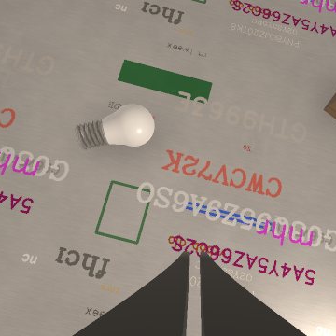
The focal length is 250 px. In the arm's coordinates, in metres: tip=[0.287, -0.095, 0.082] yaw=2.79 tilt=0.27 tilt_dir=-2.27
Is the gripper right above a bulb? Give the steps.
Bulb: at (117, 128)
Spot straight below the gripper: (183, 238)
Offset right in the picture ≈ -0.066 m
Offset up in the picture ≈ 0.101 m
Picture right, in the arm's axes = (cos(yaw), sin(yaw)) = (cos(2.79), sin(2.79)) = (-0.939, 0.344)
Picture up, in the arm's axes = (-sin(yaw), cos(yaw)) = (-0.344, -0.939)
Move = offset right × picture right + offset up × picture up = -0.066 × (-0.939, 0.344) + 0.101 × (-0.344, -0.939) = (0.027, -0.118) m
Goal = tip + move = (0.287, -0.095) + (0.027, -0.118) = (0.314, -0.213) m
Length of the move = √(0.027² + (-0.118)²) = 0.121 m
Lined up (within 0.02 m)? 0.121 ≥ 0.02, so no
